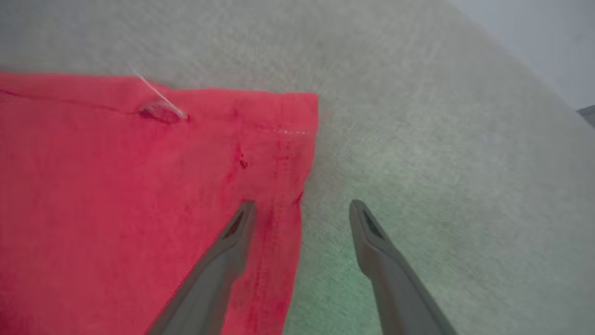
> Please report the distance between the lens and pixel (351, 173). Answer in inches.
5.8 inches
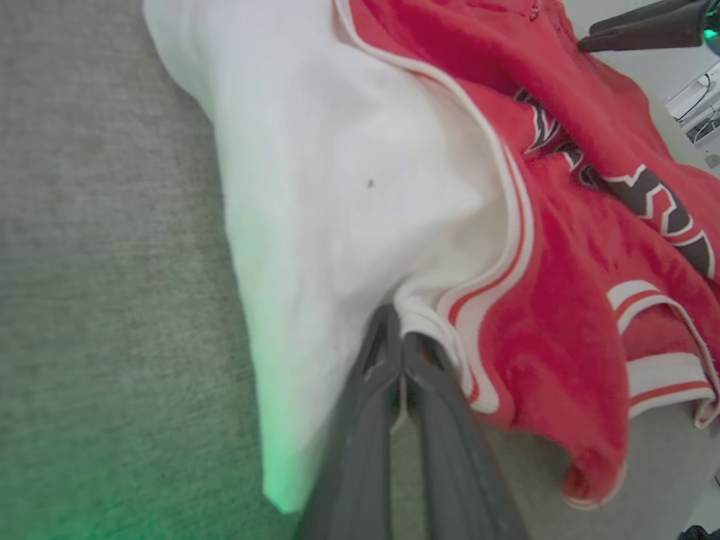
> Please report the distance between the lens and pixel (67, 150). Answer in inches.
3.4 inches
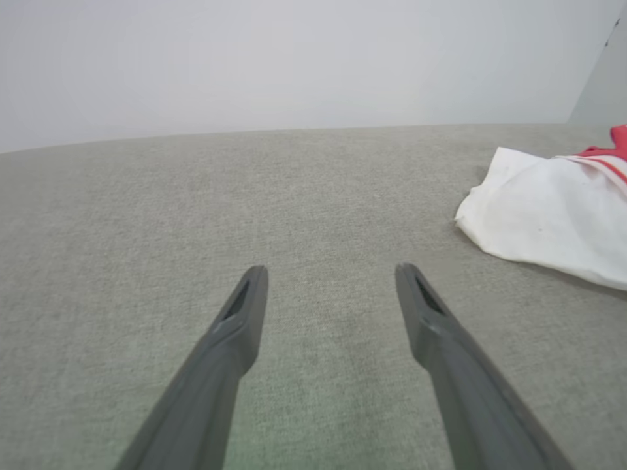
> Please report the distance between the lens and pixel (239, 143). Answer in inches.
12.7 inches
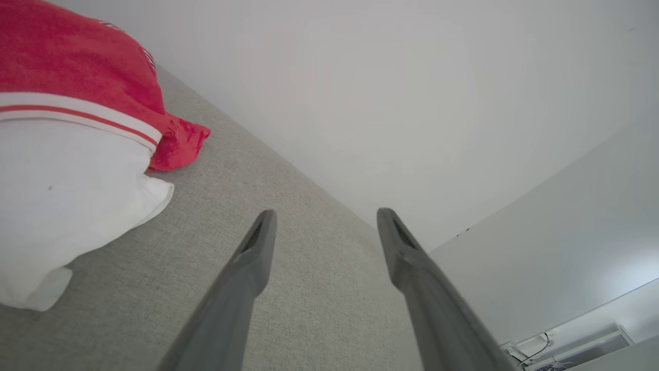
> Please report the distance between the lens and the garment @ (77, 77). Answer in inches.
6.6 inches
